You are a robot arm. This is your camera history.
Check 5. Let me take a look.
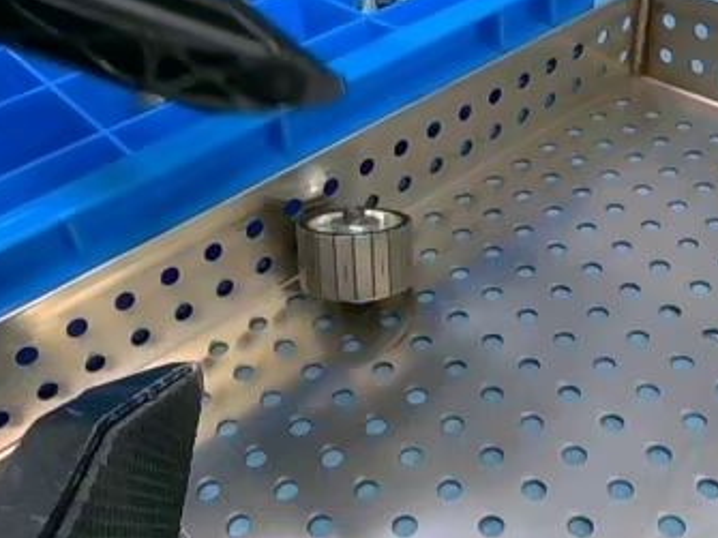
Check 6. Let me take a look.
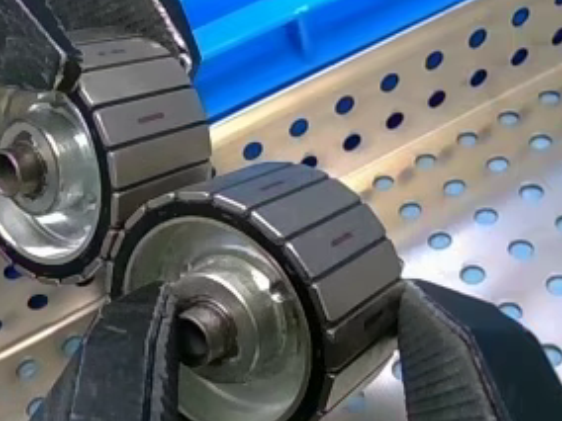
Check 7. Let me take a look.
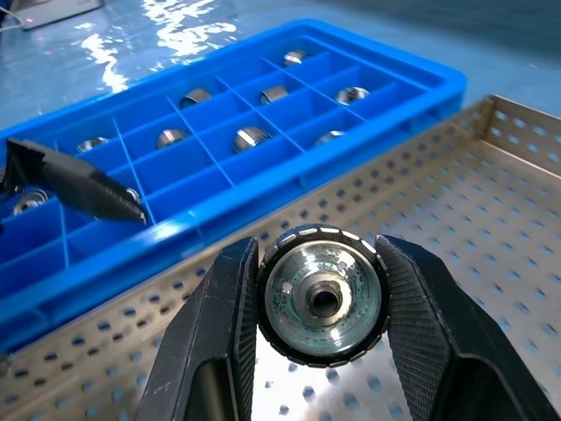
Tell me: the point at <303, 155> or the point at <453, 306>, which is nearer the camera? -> point at <453, 306>
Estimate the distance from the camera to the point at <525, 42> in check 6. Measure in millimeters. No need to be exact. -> 251
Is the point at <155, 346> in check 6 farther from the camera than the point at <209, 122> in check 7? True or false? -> False.
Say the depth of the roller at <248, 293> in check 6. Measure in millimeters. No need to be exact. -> 100
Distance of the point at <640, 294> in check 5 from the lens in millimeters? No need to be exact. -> 259
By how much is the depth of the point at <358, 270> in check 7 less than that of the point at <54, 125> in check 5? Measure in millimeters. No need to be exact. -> 255
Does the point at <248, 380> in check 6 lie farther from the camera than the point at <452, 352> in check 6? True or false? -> True.
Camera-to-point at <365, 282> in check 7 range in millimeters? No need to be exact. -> 87
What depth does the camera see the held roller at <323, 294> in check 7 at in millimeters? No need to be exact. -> 85
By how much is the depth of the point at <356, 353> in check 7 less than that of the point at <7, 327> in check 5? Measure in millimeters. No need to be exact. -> 144
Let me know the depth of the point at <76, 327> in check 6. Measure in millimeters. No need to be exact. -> 227
